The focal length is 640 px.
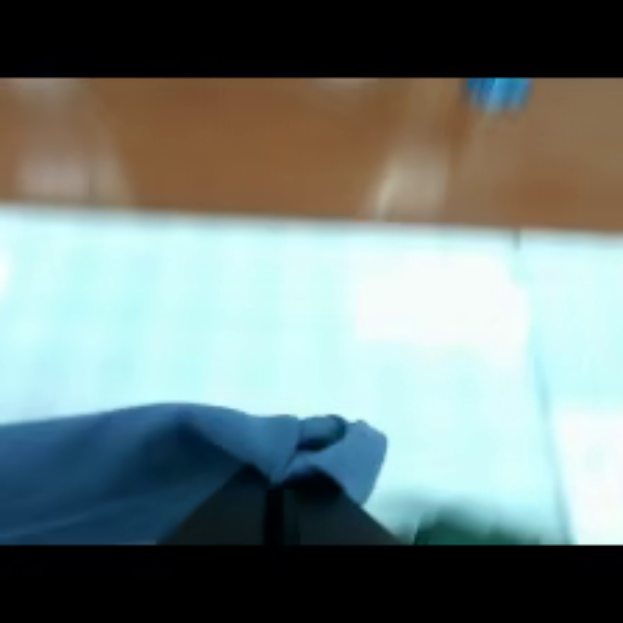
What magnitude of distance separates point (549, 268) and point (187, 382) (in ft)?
1.498

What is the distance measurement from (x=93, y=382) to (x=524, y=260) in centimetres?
53.2

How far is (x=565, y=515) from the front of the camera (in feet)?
2.036

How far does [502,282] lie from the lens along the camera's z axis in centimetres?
76.7

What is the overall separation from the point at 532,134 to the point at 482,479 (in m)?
0.411

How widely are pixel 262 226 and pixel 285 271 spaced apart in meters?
0.077

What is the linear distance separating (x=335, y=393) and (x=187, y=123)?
14.45 inches

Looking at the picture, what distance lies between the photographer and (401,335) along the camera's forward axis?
73.0 centimetres

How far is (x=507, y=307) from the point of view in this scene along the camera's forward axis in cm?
74.8

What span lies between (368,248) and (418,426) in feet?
0.806

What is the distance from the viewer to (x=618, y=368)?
70.4 cm

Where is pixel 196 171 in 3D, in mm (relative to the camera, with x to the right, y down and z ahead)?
(-94, -222, 807)

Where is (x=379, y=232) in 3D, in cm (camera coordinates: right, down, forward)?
(13.9, -14.6, 81.4)

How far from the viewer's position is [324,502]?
0.153 metres

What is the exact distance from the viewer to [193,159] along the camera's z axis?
0.795 metres

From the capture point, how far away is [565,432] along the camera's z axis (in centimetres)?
66.6

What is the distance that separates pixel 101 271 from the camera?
2.563ft

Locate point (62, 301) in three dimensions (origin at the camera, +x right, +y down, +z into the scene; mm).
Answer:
(-247, -53, 757)
